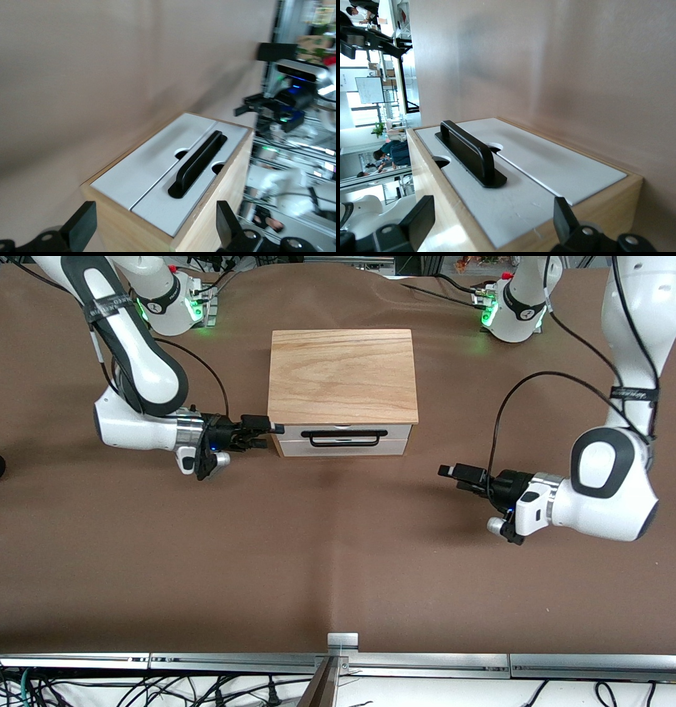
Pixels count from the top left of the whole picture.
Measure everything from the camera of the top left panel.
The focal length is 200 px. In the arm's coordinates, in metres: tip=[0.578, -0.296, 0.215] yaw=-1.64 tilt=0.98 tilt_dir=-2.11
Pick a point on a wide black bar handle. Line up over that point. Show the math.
Wide black bar handle: at (199, 162)
Going straight down, the gripper lands at: (35, 132)
Error right in the image ≈ 0.187 m
Error up in the image ≈ -0.097 m
Image right, in the arm's axes = (cos(yaw), sin(yaw)) = (cos(-1.64), sin(-1.64)) = (-0.069, -0.998)
Image up, in the arm's axes = (-sin(yaw), cos(yaw)) = (0.998, -0.069)
Move = error right × image right + error up × image up = 0.187 × (-0.069, -0.998) + (-0.097) × (0.998, -0.069) = (-0.110, -0.180) m
Goal = tip + move = (0.578, -0.296) + (-0.110, -0.180) = (0.468, -0.476) m
Distance to move = √((-0.110)² + (-0.180)²) = 0.211 m
Already lined up (within 0.02 m)? 0.211 ≥ 0.02, so no
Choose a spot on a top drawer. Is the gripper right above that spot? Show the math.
Top drawer: at (205, 175)
Going straight down, the gripper lands at: (35, 132)
Error right in the image ≈ 0.180 m
Error up in the image ≈ -0.115 m
Image right, in the arm's axes = (cos(yaw), sin(yaw)) = (cos(-1.64), sin(-1.64)) = (-0.069, -0.998)
Image up, in the arm's axes = (-sin(yaw), cos(yaw)) = (0.998, -0.069)
Move = error right × image right + error up × image up = 0.180 × (-0.069, -0.998) + (-0.115) × (0.998, -0.069) = (-0.127, -0.172) m
Goal = tip + move = (0.578, -0.296) + (-0.127, -0.172) = (0.451, -0.468) m
Distance to move = √((-0.127)² + (-0.172)²) = 0.214 m
Lined up (within 0.02 m)? 0.214 ≥ 0.02, so no
